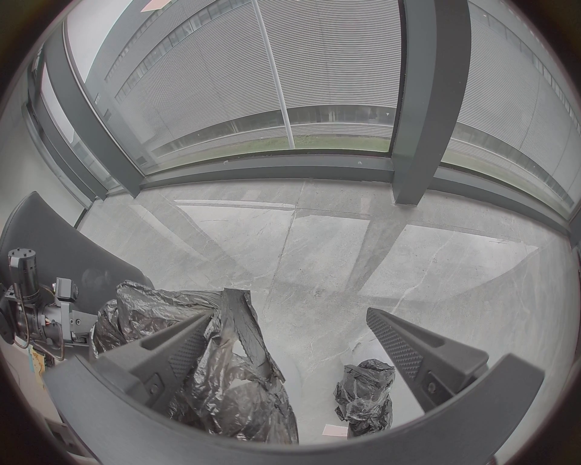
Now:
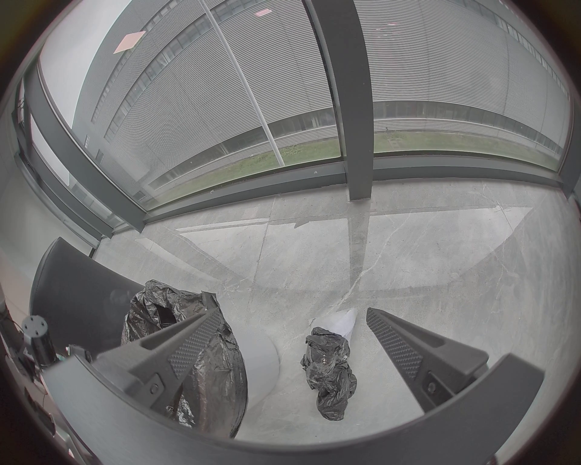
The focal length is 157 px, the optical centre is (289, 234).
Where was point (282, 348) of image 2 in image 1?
[305, 371]
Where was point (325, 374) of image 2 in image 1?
[372, 412]
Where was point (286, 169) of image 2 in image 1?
[323, 152]
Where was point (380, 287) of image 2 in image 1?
[424, 309]
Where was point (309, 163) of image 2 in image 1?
[351, 151]
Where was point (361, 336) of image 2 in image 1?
hidden
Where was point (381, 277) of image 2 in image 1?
[425, 298]
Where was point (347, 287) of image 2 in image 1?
[390, 305]
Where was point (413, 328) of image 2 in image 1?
on the gripper
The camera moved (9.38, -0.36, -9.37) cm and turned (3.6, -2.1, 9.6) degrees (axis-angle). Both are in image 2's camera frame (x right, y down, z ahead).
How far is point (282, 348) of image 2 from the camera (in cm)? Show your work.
In image 1: (305, 371)
Lens distortion: too large to triangulate
Estimated depth: about 29.9 cm
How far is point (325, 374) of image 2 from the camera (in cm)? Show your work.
In image 1: (372, 412)
Lens distortion: too large to triangulate
Estimated depth: about 19.4 cm
